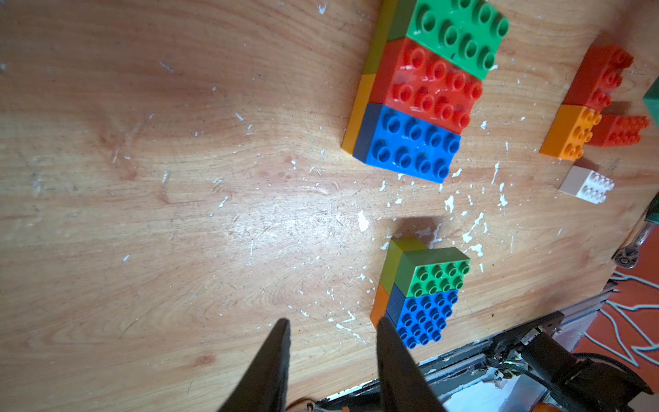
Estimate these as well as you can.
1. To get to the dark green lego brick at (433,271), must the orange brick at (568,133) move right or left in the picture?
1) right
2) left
2
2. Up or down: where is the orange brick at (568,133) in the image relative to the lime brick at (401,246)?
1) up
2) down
1
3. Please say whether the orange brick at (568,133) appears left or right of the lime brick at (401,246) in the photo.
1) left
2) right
2
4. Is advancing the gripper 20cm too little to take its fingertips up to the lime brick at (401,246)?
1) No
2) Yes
1
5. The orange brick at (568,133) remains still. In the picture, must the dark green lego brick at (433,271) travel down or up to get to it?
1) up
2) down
1
